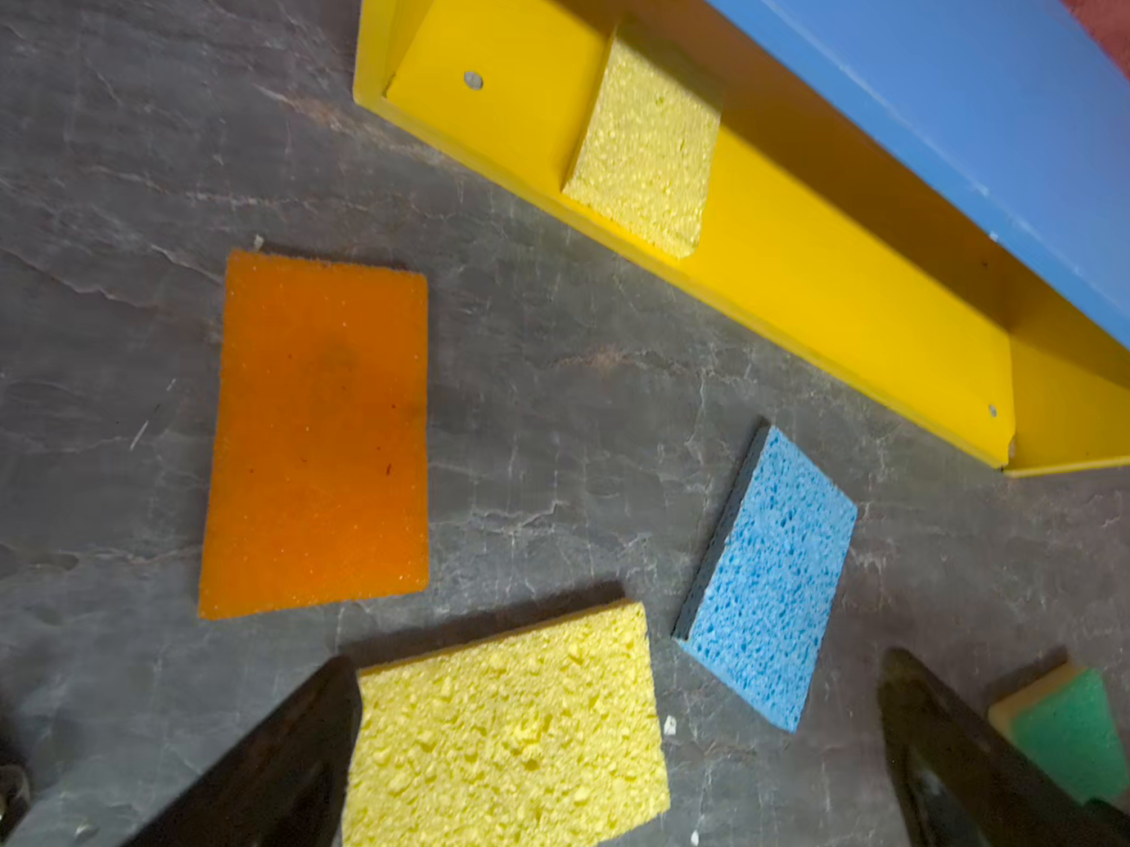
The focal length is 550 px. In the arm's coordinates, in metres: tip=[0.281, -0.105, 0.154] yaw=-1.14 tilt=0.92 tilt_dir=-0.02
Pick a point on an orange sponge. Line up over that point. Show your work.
Orange sponge: pixel (316, 529)
Going straight down, the gripper lands at: (432, 619)
Error right in the picture ≈ -0.046 m
Error up in the picture ≈ 0.029 m
Picture right, in the arm's axes = (cos(yaw), sin(yaw)) = (cos(-1.14), sin(-1.14)) = (0.418, -0.909)
Picture up, in the arm's axes = (-sin(yaw), cos(yaw)) = (0.909, 0.418)
Move = error right × picture right + error up × picture up = -0.046 × (0.418, -0.909) + 0.029 × (0.909, 0.418) = (0.007, 0.054) m
Target = tip + move = (0.281, -0.105) + (0.007, 0.054) = (0.288, -0.051) m
Length of the move = √(0.007² + 0.054²) = 0.054 m
Already lined up (within 0.02 m)? 0.054 ≥ 0.02, so no
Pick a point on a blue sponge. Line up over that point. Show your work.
Blue sponge: pixel (758, 608)
Going straight down, the gripper lands at: (432, 619)
Error right in the picture ≈ 0.155 m
Error up in the picture ≈ -0.001 m
Picture right, in the arm's axes = (cos(yaw), sin(yaw)) = (cos(-1.14), sin(-1.14)) = (0.418, -0.909)
Picture up, in the arm's axes = (-sin(yaw), cos(yaw)) = (0.909, 0.418)
Move = error right × picture right + error up × picture up = 0.155 × (0.418, -0.909) + (-0.001) × (0.909, 0.418) = (0.064, -0.141) m
Target = tip + move = (0.281, -0.105) + (0.064, -0.141) = (0.345, -0.246) m
Length of the move = √(0.064² + (-0.141)²) = 0.155 m
Already lined up (within 0.02 m)? 0.155 ≥ 0.02, so no
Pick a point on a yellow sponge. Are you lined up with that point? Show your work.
Yellow sponge: pixel (506, 762)
Going straight down, the gripper lands at: (432, 619)
Error right in the picture ≈ 0.027 m
Error up in the picture ≈ -0.046 m
Picture right, in the arm's axes = (cos(yaw), sin(yaw)) = (cos(-1.14), sin(-1.14)) = (0.418, -0.909)
Picture up, in the arm's axes = (-sin(yaw), cos(yaw)) = (0.909, 0.418)
Move = error right × picture right + error up × picture up = 0.027 × (0.418, -0.909) + (-0.046) × (0.909, 0.418) = (-0.031, -0.044) m
Target = tip + move = (0.281, -0.105) + (-0.031, -0.044) = (0.250, -0.149) m
Length of the move = √((-0.031)² + (-0.044)²) = 0.054 m
Lined up (within 0.02 m)? 0.054 ≥ 0.02, so no
